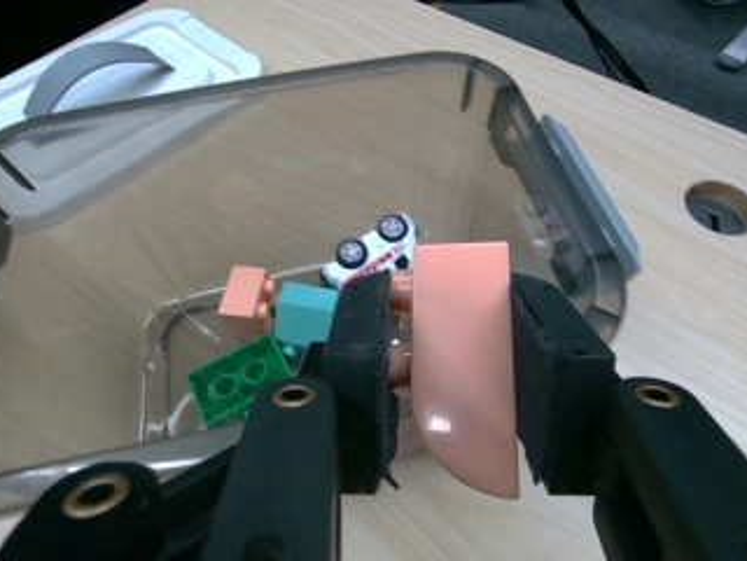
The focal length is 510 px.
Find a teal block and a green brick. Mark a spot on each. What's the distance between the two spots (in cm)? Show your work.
Teal block: at (309, 316), depth: about 27.1 cm
Green brick: at (241, 382), depth: about 26.2 cm
Offset across the image: about 4.7 cm
Depth offset = 27.1 - 26.2 = 0.9 cm
Distance = sqrt(offset across the image^2 + depth offset^2) = sqrt(4.7^2 + 0.9^2) = 4.8 cm
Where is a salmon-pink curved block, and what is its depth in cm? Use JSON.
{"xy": [465, 351], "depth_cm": 9.8}
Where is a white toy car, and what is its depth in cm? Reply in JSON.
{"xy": [377, 248], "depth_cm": 28.0}
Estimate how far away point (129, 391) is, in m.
0.285
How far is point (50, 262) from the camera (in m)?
0.243
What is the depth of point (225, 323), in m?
0.307
